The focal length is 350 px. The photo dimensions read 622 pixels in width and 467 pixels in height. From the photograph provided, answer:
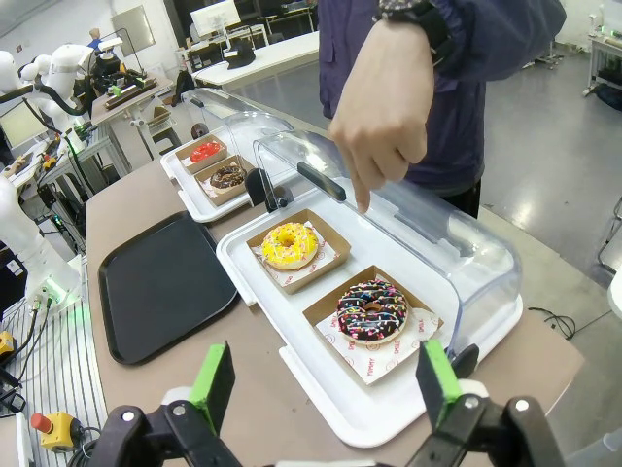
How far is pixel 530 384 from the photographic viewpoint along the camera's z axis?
326 millimetres

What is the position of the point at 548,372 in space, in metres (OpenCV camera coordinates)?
(0.284, 0.149, 0.327)

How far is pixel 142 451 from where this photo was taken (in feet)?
0.271

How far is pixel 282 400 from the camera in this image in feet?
1.408

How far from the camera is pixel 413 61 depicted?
0.774ft

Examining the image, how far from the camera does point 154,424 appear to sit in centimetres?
9.0

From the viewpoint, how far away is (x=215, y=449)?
0.261ft

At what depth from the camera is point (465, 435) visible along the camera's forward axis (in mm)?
78

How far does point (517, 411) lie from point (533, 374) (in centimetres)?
34.2

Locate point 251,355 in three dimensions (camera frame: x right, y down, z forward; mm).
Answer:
(-79, 161, 494)

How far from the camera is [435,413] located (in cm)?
10.4

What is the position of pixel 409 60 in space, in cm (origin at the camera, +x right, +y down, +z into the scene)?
(7.8, -13.9, 23.6)

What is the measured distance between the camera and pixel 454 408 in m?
0.089
